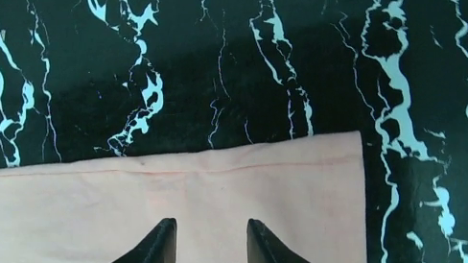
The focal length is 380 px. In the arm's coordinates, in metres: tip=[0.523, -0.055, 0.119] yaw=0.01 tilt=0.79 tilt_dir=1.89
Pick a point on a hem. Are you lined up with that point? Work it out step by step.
Hem: pixel (192, 169)
Going straight down, the gripper lands at: (258, 186)
Gap right in the picture ≈ -0.046 m
Gap up in the picture ≈ 0.010 m
Picture right, in the arm's axes = (cos(yaw), sin(yaw)) = (cos(0.01), sin(0.01)) = (1.000, 0.010)
Picture up, in the arm's axes = (-sin(yaw), cos(yaw)) = (-0.010, 1.000)
Move = gap right × picture right + gap up × picture up = -0.046 × (1.000, 0.010) + 0.010 × (-0.010, 1.000) = (-0.046, 0.010) m
Goal = tip + move = (0.523, -0.055) + (-0.046, 0.010) = (0.477, -0.045) m
Length of the move = √((-0.046)² + 0.010²) = 0.047 m
Lined up (within 0.02 m)? 0.047 ≥ 0.02, so no
